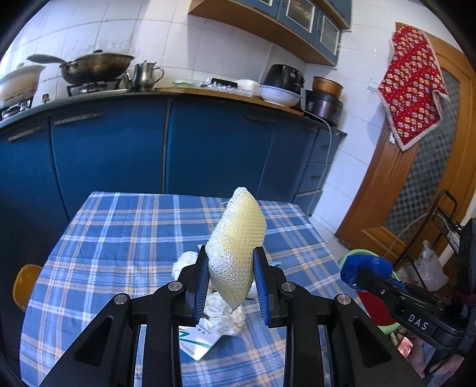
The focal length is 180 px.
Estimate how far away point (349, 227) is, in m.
1.204
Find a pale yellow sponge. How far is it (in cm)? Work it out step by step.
Location: (240, 230)
Edge pixels: (208, 241), (252, 252)
Span in the image = √((252 − 208)² + (252 − 241)²) = 45 px
Physical span ≈ 2.8 cm
Distance = focal length × physical span / span in the image = 180 × 2.8 / 45 = 11.2 cm
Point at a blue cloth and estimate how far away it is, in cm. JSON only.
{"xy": [123, 242], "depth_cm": 28.0}
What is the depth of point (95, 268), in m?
0.219
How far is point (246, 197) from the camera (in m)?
0.138
